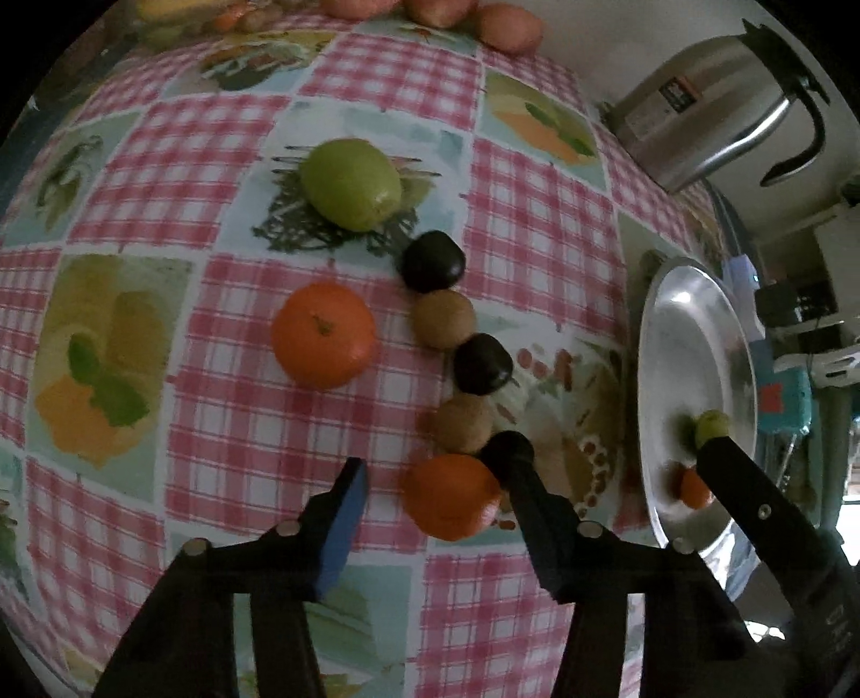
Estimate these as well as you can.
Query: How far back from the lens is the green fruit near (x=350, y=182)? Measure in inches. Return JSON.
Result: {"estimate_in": 4.4}
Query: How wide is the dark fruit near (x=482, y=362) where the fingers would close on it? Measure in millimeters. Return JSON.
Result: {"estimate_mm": 26}
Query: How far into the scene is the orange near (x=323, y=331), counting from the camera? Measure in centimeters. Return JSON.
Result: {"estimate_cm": 10.4}
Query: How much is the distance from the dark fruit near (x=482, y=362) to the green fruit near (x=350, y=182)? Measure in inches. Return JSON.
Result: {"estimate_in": 3.6}
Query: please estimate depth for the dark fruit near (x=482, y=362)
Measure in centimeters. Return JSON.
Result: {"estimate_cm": 13.6}
